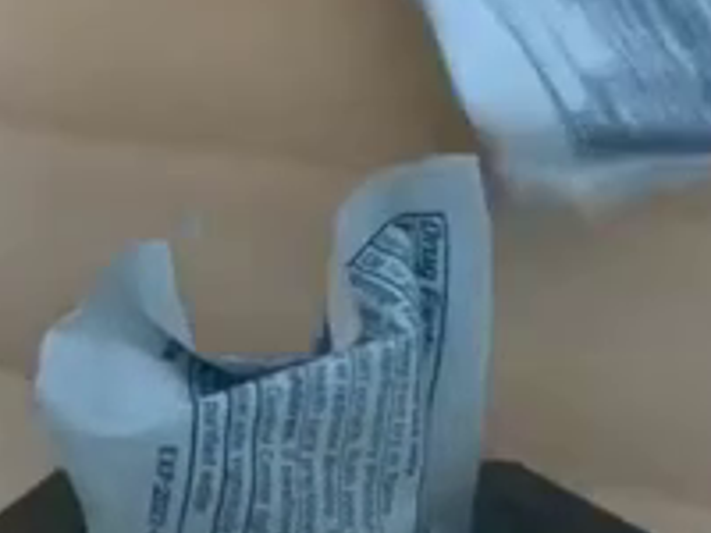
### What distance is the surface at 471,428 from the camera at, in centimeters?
9.8 centimeters.

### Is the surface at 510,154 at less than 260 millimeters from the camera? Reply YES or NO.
YES.

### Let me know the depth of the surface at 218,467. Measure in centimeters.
9.6 centimeters.

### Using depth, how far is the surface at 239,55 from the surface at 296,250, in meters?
0.021 meters.

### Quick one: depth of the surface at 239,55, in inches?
4.6 inches.

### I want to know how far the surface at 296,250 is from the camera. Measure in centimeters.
12.1 centimeters.

